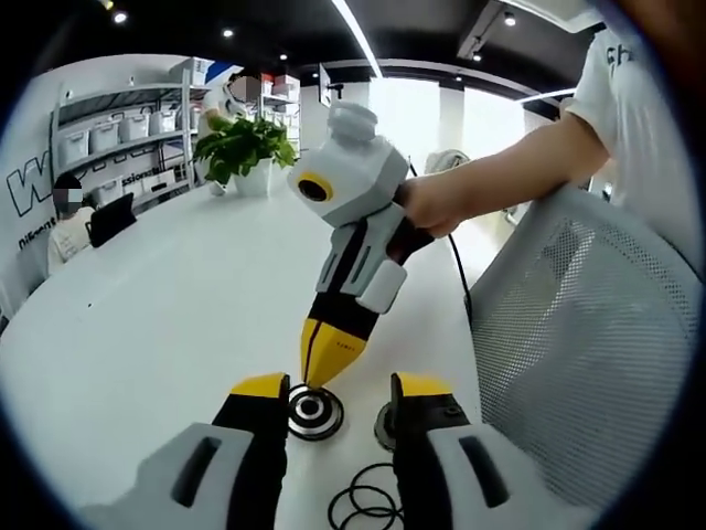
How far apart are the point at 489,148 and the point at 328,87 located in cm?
472.2

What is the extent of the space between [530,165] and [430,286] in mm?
202

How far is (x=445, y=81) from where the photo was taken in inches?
152.86

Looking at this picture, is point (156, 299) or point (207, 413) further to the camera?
point (156, 299)

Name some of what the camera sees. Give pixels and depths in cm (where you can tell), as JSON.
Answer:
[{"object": "potted plant", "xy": [244, 149], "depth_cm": 62.3}, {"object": "grey mesh chair", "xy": [585, 330]}, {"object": "small metal wheel", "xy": [313, 413], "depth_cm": 13.8}]

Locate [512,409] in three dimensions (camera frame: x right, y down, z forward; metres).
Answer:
(0.139, 0.119, 0.133)

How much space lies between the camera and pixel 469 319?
0.810ft

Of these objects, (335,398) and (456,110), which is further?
(456,110)

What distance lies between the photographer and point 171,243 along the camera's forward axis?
0.425m

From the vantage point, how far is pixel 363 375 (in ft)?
0.616

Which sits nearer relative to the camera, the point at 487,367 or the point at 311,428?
the point at 311,428

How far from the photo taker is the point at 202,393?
15.5 centimetres

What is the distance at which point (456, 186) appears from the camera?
0.610ft

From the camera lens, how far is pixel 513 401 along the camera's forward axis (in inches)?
5.41

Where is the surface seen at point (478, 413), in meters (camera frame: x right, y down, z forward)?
(0.108, 0.121, 0.144)

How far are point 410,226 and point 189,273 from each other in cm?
35.0

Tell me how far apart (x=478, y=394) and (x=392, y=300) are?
12.7 cm

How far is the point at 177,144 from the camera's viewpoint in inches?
77.61
